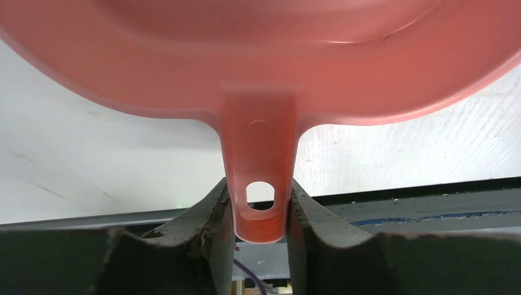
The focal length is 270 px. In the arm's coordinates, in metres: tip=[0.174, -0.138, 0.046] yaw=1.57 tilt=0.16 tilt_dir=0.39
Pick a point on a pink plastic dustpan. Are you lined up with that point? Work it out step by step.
Pink plastic dustpan: at (268, 67)
Spot straight below the gripper: (261, 183)
Offset right in the picture ~ 0.004 m
Offset up in the picture ~ 0.073 m
Picture right, in the arm's axes = (cos(yaw), sin(yaw)) = (cos(1.57), sin(1.57)) = (0.001, 1.000)
Picture up, in the arm's axes = (-sin(yaw), cos(yaw)) = (-1.000, 0.001)
Move = offset right * picture right + offset up * picture up = 0.004 * (0.001, 1.000) + 0.073 * (-1.000, 0.001) = (-0.073, 0.004) m
New position = tip + move = (0.174, -0.138) + (-0.073, 0.004) = (0.101, -0.134) m
Distance to move = sqrt((-0.073)**2 + 0.004**2) = 0.073 m
Lined up (within 0.02 m)? 0.073 >= 0.02, so no
